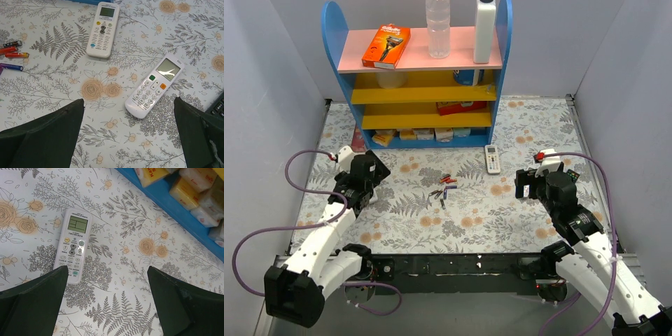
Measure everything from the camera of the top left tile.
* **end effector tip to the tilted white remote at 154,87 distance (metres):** 0.159
